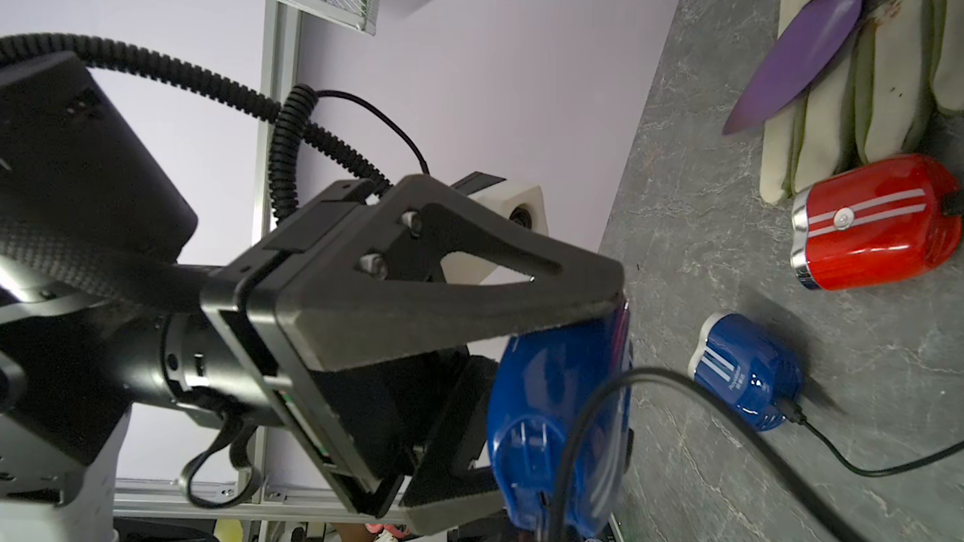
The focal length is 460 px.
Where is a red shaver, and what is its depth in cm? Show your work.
Location: (872, 228)
Endpoints: (865, 166), (883, 283)
Size in the image = √((883 − 865)² + (283 − 166)²) = 118 px
True size ≈ 5.2 cm
Depth = focal length × true size / size in the image = 460 × 5.2 / 118 = 20.3 cm
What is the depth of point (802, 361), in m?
0.270
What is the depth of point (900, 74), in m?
0.233
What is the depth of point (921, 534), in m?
0.200
